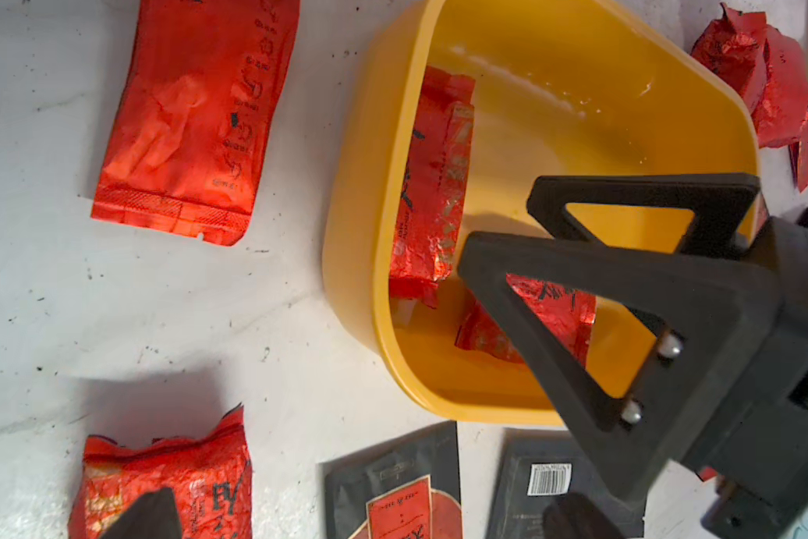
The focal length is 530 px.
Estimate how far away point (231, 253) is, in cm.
20.7
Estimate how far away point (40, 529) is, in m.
0.178
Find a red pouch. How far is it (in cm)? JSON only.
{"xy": [217, 19], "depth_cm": 18.3}
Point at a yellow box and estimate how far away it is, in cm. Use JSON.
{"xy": [592, 100], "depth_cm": 29.3}
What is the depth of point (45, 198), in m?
0.173
